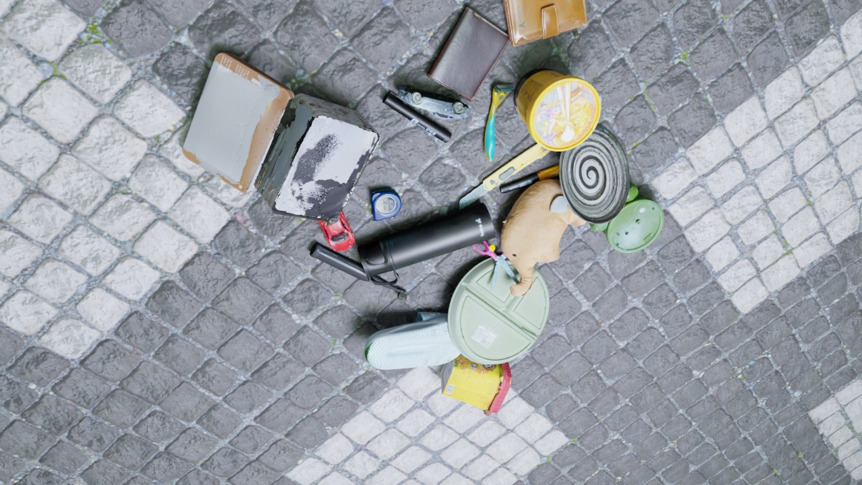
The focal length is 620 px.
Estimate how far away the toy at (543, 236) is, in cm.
114.3
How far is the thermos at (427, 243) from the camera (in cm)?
111.9
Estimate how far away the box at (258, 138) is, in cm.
94.3
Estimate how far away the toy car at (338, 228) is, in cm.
107.9
